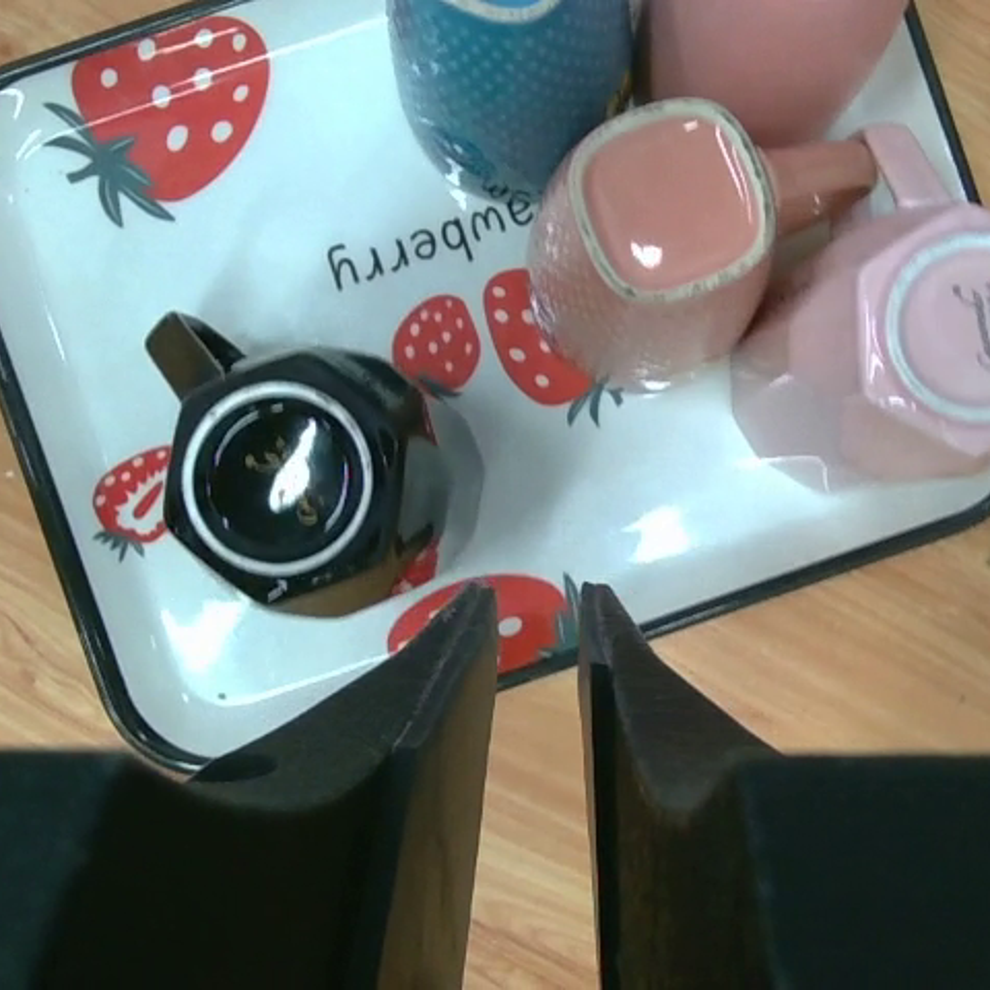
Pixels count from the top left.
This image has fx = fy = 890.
The blue dotted cup at [510, 67] is on the left or the right of the end effector? left
Work out how far left or right the tray at [304, 236] is from the claw. Measure in cm. 9.4cm to the left
Suppose you drive the end effector forward by 10cm. Would you still come up short of the black mug at [308, 475]? (yes/no) no
So is the black mug at [308, 475] left of the fingers, or right of them? left
How far in the gripper's pointing direction does the tray at [304, 236] lie beyond the fingertips, in cm? 20.1cm
Along the gripper's pointing direction, would the blue dotted cup at [510, 67] lie beyond a 10cm advance? (yes/no) yes
